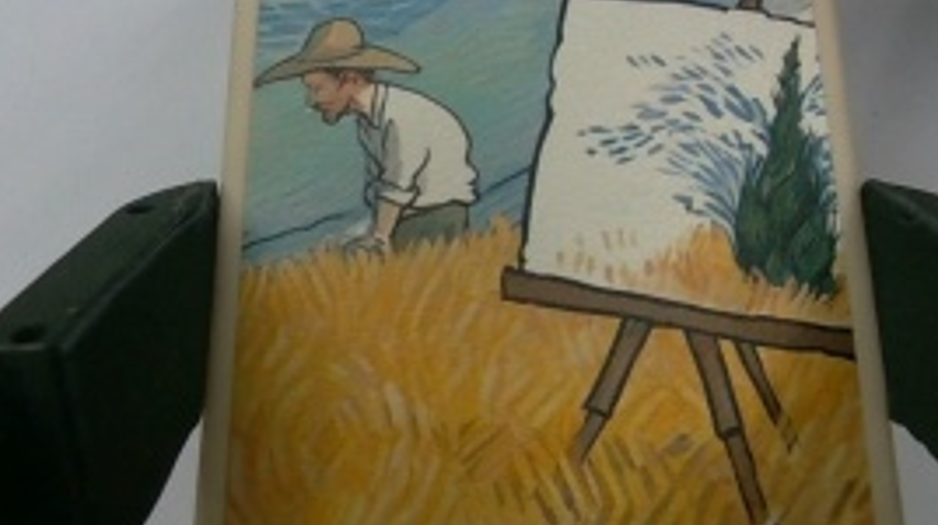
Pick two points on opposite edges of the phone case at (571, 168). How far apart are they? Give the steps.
Physical span ≈ 7.0 cm
Edge pixels: (225, 168), (852, 168)
Span in pixels = 852 − 225 = 627 px
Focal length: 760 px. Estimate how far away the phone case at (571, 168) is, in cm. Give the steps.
Distance from the camera = focal length × physical span / span in pixels = 760 × 7.0 / 627 = 8.5 cm
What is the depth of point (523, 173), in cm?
8.4
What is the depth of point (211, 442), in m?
0.079
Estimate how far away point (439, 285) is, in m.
0.081
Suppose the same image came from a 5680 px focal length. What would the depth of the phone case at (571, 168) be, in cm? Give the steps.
Distance from the camera = focal length × physical span / span in pixels = 5680 × 7.0 / 627 = 63.4 cm
